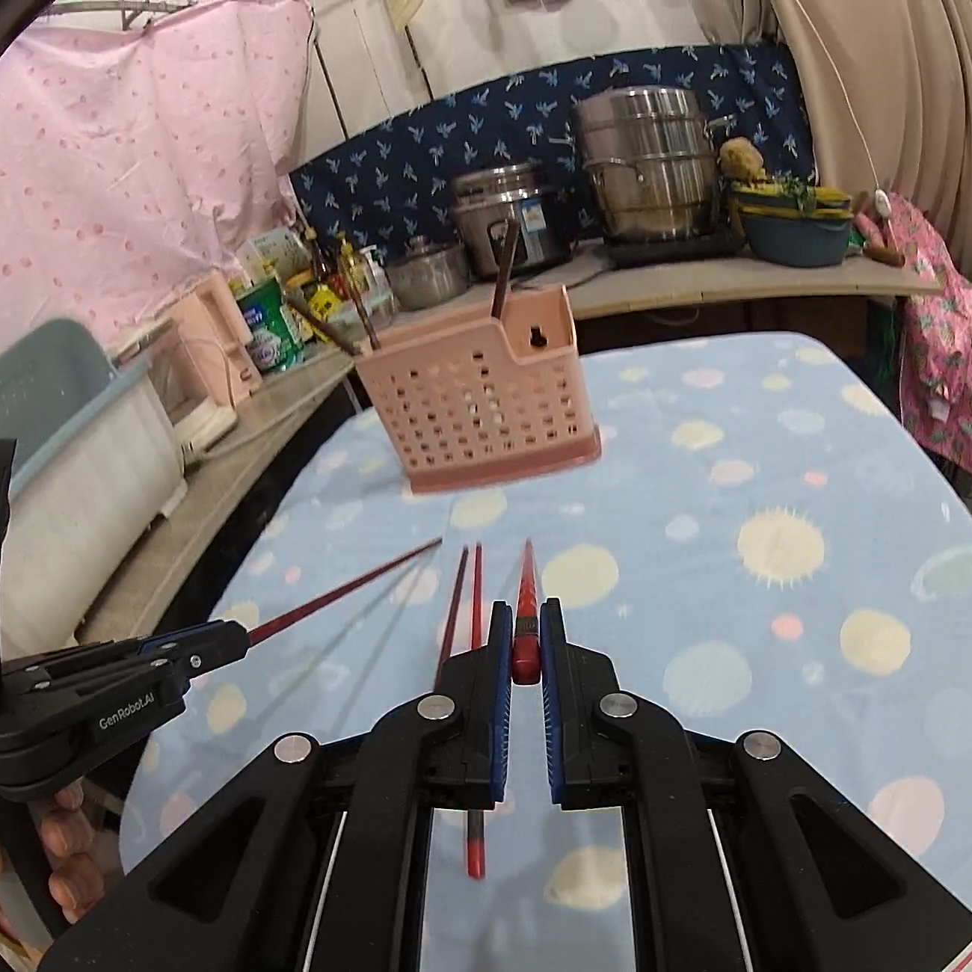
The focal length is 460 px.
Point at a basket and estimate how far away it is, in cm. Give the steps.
Location: (477, 406)
Edge pixels: (456, 309), (500, 482)
Span in pixels = sqrt((500 - 456)^2 + (482 - 309)^2) = 179 px
Physical span: about 16.3 cm
Distance = focal length * physical span / span in pixels = 460 * 16.3 / 179 = 41.9 cm
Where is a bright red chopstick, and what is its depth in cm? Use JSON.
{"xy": [477, 862], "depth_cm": 17.6}
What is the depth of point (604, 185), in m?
0.739
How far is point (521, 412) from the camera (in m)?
0.383
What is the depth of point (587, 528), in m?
0.342
